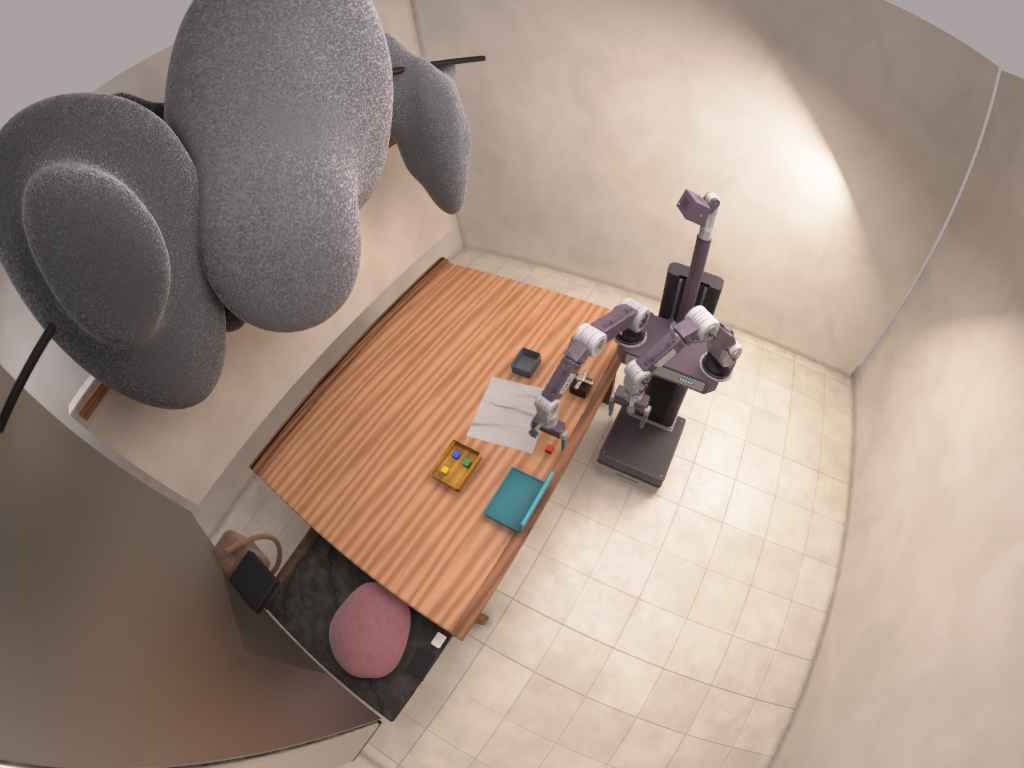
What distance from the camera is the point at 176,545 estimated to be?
1.09 m

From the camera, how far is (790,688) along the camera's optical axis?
131.1 centimetres

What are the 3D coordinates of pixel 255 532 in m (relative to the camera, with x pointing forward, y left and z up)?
(2.213, 1.785, -1.034)

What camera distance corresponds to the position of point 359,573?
4.905 feet

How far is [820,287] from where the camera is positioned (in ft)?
6.93

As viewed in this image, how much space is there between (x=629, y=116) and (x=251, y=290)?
232.9 centimetres

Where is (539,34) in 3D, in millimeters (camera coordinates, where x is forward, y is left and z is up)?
(1819, -175, 2228)

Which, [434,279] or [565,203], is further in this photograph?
[565,203]

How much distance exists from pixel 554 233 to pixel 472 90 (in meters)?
1.36

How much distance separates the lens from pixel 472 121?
8.558 feet

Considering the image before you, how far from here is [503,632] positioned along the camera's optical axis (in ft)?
5.86

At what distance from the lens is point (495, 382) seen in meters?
1.82

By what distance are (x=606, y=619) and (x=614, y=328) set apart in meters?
1.50

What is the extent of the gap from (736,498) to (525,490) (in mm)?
1462

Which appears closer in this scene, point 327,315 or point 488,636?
point 327,315

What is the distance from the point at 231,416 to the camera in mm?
1686

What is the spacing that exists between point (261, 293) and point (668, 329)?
1499 millimetres

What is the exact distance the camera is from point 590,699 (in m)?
1.52

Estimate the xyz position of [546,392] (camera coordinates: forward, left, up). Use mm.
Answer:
(1277, -112, -28)

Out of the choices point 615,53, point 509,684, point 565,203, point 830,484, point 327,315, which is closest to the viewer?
point 327,315

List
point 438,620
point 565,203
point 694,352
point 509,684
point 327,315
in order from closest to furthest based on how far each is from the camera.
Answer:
point 438,620
point 327,315
point 694,352
point 509,684
point 565,203

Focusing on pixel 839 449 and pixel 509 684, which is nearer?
pixel 509 684

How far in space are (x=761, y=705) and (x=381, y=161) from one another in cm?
321.7
